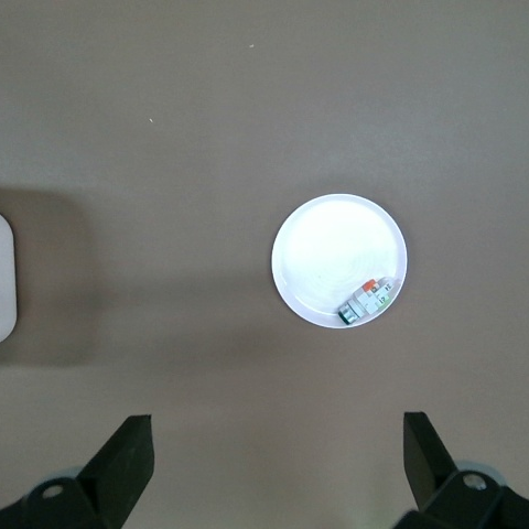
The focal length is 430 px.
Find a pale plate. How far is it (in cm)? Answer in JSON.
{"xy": [339, 241], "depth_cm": 59.4}
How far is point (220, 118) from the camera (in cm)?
57.4
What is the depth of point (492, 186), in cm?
58.4
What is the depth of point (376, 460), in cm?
63.9
